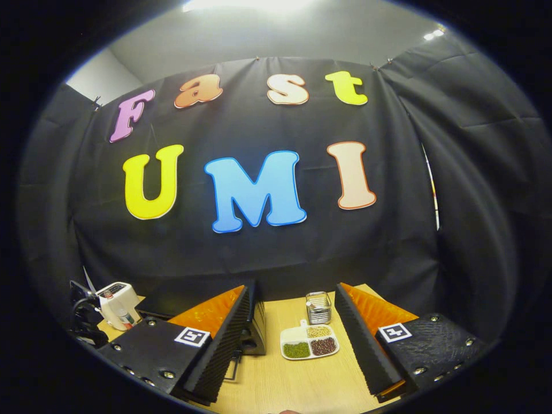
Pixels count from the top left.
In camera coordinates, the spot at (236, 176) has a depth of 0.65 m.
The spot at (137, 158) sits 0.60 m from the camera.
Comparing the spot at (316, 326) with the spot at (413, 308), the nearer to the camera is the spot at (316, 326).
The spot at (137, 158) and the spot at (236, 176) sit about 0.47 m from each other.
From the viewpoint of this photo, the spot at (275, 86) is 0.68 m away.
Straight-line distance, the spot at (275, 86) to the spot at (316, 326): 1.07 m.
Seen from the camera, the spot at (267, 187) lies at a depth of 0.65 m.
